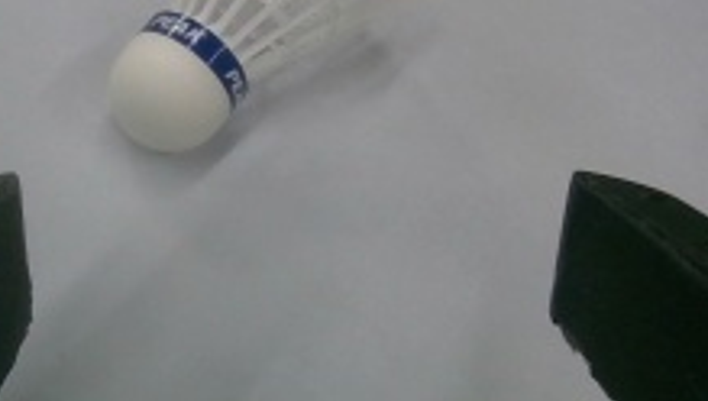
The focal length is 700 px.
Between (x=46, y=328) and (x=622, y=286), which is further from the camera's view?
(x=46, y=328)

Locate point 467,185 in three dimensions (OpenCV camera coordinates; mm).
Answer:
(27, -4, 181)

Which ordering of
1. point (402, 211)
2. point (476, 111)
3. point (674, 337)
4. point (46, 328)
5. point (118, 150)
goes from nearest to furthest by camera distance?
point (674, 337), point (46, 328), point (118, 150), point (402, 211), point (476, 111)

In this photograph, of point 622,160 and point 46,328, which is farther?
point 622,160

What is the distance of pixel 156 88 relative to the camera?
0.436 feet

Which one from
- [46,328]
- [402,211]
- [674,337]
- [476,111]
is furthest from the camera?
[476,111]

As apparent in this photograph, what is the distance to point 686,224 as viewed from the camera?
89 mm

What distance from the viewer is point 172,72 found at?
5.21 inches

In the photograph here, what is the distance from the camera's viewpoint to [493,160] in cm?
18.9

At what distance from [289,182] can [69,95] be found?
0.172ft

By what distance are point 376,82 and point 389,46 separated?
15mm

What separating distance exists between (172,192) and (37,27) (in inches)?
2.03

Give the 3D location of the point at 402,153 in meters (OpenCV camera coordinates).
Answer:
(0.011, -0.012, 0.177)

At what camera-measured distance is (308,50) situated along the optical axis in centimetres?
15.7

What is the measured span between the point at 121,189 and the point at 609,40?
0.556 feet

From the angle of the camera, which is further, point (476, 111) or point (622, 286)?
point (476, 111)

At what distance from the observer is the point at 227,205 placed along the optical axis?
0.486 feet

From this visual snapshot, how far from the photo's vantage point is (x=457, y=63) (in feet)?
0.668

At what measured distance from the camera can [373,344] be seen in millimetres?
147

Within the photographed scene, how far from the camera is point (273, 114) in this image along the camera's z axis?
166 millimetres

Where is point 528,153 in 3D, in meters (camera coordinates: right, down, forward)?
(0.045, -0.013, 0.196)

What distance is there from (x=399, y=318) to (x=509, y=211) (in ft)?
0.152
